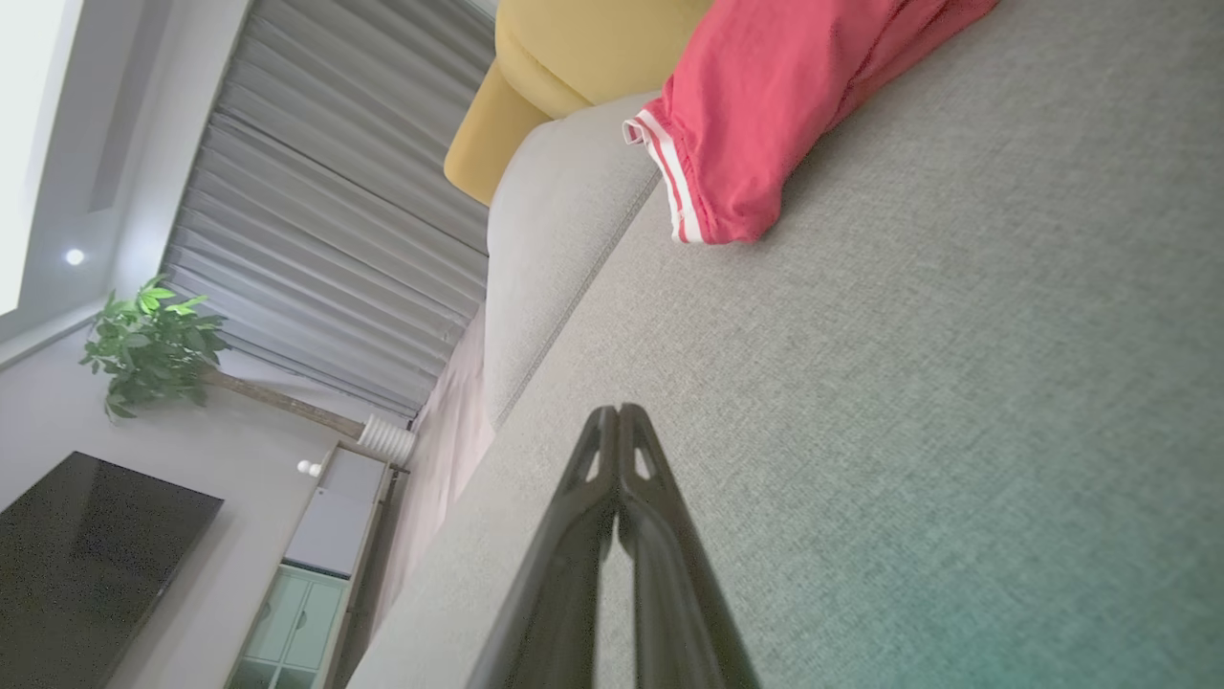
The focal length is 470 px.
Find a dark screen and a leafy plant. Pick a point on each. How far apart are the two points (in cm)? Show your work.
Dark screen: pixel (86, 554), depth ≈ 189.0 cm
Leafy plant: pixel (147, 344), depth ≈ 261.4 cm
Difference in the image plane ≈ 104.4 cm
Depth difference = 261.4 − 189.0 = 72.4 cm
Total distance = √(difference in the image plane² + depth difference²) = √(104.4² + 72.4²) = 127.0 cm
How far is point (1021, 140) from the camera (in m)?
0.139
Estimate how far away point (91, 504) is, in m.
2.048
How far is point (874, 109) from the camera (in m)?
0.196
